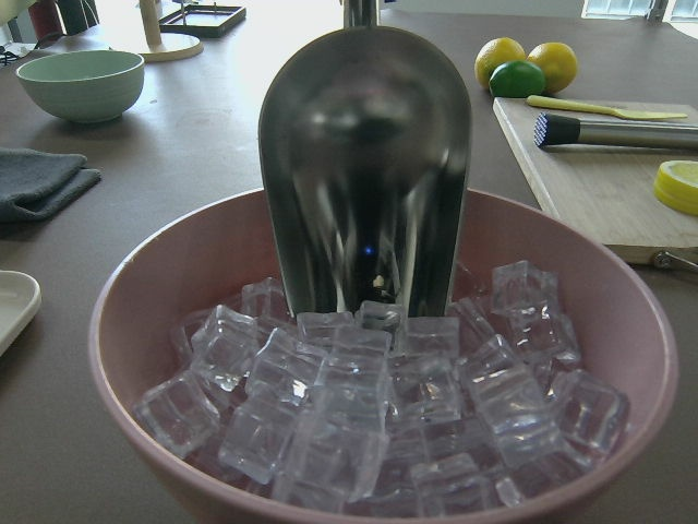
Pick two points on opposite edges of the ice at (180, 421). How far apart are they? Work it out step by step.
True span ~ 2.7 cm
Opposite edges: (157, 385), (198, 447)
Span in pixels = sqrt((198 - 157)**2 + (447 - 385)**2) = 74 px
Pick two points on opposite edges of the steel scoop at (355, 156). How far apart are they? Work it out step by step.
True span ~ 9.6 cm
Opposite edges: (260, 156), (468, 158)
Span in pixels = sqrt((468 - 260)**2 + (158 - 156)**2) = 208 px
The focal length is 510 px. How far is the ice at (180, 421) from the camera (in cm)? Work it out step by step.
Depth = focal length * true span / span in pixels = 510 * 2.7 / 74 = 18.6 cm
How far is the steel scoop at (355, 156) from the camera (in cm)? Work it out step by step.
Depth = focal length * true span / span in pixels = 510 * 9.6 / 208 = 23.5 cm
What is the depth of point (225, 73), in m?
0.746
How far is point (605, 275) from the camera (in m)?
0.219
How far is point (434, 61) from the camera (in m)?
0.230
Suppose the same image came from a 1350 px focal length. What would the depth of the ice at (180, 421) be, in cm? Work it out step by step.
Depth = focal length * true span / span in pixels = 1350 * 2.7 / 74 = 49.3 cm
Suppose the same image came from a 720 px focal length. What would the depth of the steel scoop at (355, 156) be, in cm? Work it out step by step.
Depth = focal length * true span / span in pixels = 720 * 9.6 / 208 = 33.2 cm
